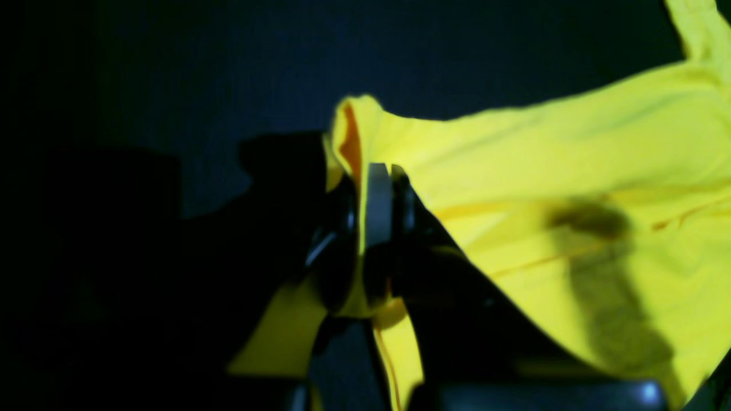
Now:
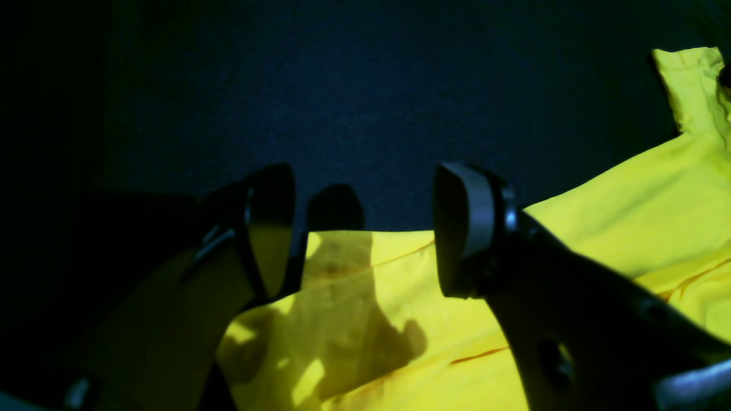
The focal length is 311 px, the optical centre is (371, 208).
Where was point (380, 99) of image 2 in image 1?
[396, 16]
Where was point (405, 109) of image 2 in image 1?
[422, 29]
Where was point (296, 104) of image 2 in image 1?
[307, 16]
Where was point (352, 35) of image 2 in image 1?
out of view
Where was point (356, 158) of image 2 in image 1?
[371, 80]
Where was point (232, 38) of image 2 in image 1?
out of view
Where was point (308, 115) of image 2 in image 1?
[320, 29]
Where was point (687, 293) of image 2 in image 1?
[683, 229]
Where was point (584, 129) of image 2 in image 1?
[601, 64]
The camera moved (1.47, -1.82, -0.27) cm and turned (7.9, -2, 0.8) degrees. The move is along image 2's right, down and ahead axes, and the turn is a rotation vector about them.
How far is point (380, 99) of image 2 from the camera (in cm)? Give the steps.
In image 1: (396, 16)
Lens distortion: small
With the camera's turn undone = (396, 16) rotated by (-7.9, 2, -0.8) degrees = (403, 70)
Disparity in y = 70 − 99 = -29 px
Pixels from centre = 70 − 208 = -138 px
Depth = (focal length × move down − pixels from centre × move ahead) ÷ disparity = (311 × (-1.82) − (-138) × (-0.27)) ÷ (-29) = (-566.02 − 37.26) ÷ (-29) = -603.28 ÷ (-29) = 20.8 cm
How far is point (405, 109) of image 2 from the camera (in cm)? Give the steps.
In image 1: (422, 29)
Lens distortion: small
With the camera's turn undone = (422, 29) rotated by (-7.9, 2, -0.8) degrees = (427, 81)
Disparity in y = 81 − 109 = -28 px
Pixels from centre = 81 − 208 = -127 px
Depth = (focal length × move down − pixels from centre × move ahead) ÷ disparity = (311 × (-1.82) − (-127) × (-0.27)) ÷ (-28) = (-566.02 − 34.29) ÷ (-28) = -600.31 ÷ (-28) = 21.4 cm
